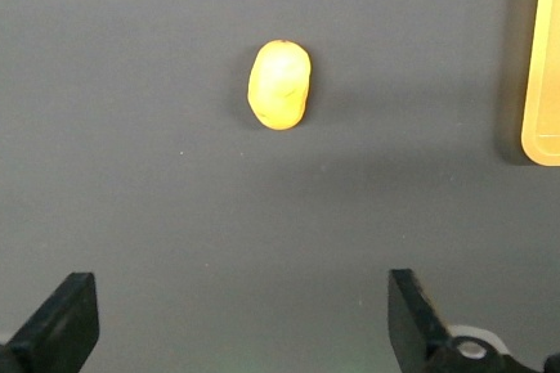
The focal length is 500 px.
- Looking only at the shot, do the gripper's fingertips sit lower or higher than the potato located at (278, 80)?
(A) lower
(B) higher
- A
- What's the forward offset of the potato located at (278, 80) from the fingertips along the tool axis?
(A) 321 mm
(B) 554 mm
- A
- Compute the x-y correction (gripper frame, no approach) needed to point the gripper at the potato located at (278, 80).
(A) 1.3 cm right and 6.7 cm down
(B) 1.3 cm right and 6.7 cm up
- B
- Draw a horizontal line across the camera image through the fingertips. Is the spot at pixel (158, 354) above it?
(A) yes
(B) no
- B
